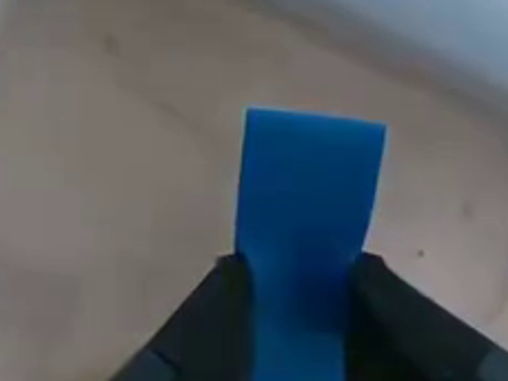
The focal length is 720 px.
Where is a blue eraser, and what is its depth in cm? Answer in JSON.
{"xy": [313, 209], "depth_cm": 9.8}
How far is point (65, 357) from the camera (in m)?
0.126
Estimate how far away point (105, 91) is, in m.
0.119
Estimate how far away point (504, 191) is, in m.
0.138
